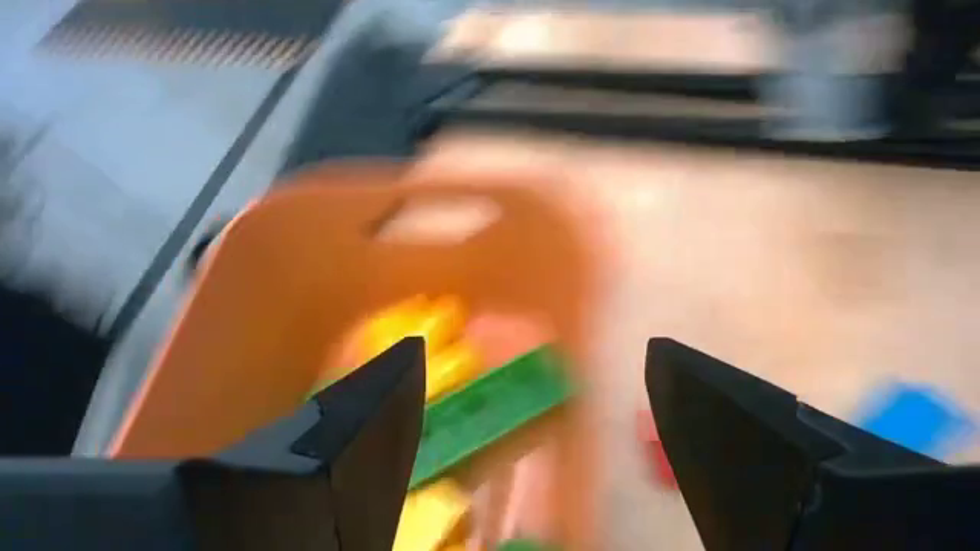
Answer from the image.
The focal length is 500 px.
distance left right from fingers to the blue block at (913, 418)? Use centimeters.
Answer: 19.7 centimeters to the right
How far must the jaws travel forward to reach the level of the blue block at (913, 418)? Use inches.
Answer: 4.3 inches
